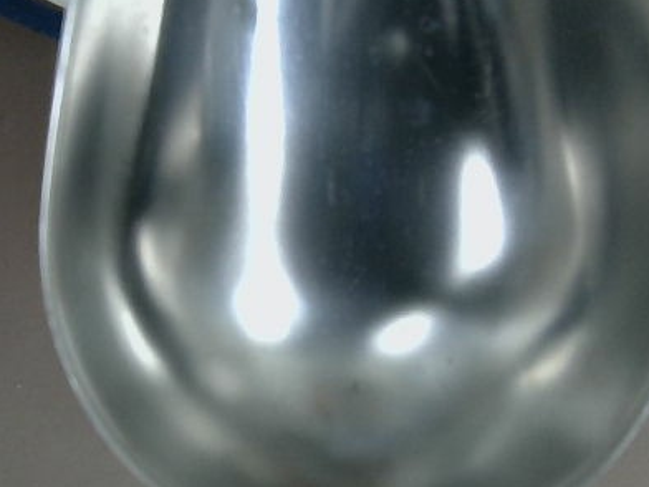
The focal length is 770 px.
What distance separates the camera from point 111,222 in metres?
0.129

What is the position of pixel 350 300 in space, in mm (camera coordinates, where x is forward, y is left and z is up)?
(128, -4, -10)

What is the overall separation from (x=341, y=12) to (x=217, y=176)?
3.6 cm

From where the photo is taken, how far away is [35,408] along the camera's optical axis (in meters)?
0.348

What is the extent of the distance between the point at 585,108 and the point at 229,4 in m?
0.071

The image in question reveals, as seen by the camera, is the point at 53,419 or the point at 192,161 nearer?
the point at 192,161

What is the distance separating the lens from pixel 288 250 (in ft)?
0.419

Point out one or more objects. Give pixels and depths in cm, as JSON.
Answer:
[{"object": "shiny silver metal scoop", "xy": [365, 214], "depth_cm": 13.1}]

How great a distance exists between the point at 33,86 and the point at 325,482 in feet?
0.676

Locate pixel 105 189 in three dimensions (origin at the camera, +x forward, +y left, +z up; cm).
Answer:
(13.0, 3.8, 0.9)

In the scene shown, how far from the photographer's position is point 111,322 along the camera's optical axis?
12.5 centimetres

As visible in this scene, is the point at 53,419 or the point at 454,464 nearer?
the point at 454,464

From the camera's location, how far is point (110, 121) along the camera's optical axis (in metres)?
0.133

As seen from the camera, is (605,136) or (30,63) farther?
(30,63)

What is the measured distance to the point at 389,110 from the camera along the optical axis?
135mm

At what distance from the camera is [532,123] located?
143mm

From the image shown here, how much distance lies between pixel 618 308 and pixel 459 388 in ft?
0.138

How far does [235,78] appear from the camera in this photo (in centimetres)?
13.3
